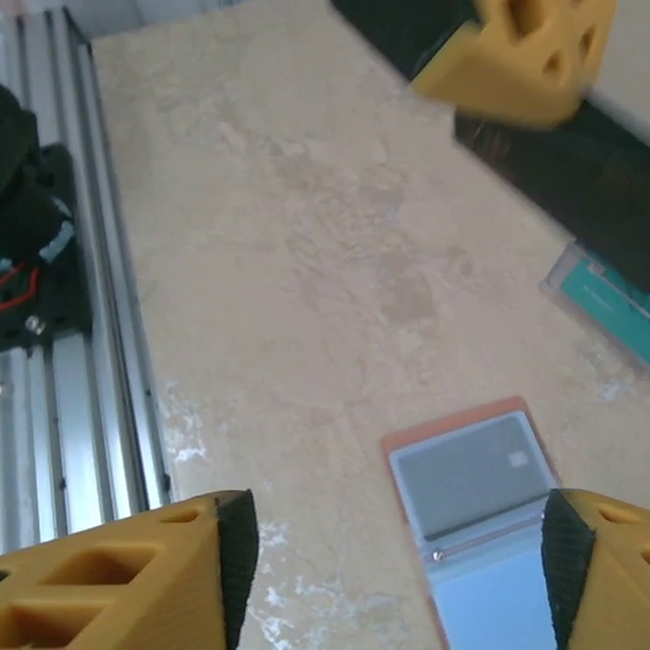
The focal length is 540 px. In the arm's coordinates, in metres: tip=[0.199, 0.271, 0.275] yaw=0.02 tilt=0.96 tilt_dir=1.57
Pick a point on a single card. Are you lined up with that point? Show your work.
Single card: pixel (587, 174)
Going straight down, the gripper lands at: (391, 579)
Error right in the picture ≈ 0.052 m
Error up in the picture ≈ 0.090 m
Picture right, in the arm's axes = (cos(yaw), sin(yaw)) = (cos(0.02), sin(0.02)) = (1.000, 0.020)
Picture up, in the arm's axes = (-sin(yaw), cos(yaw)) = (-0.020, 1.000)
Move = error right * picture right + error up * picture up = 0.052 * (1.000, 0.020) + 0.090 * (-0.020, 1.000) = (0.050, 0.091) m
Goal = tip + move = (0.199, 0.271) + (0.050, 0.091) = (0.249, 0.362) m
Distance to move = sqrt(0.050^2 + 0.091^2) = 0.104 m
Lined up (within 0.02 m)? 0.104 >= 0.02, so no
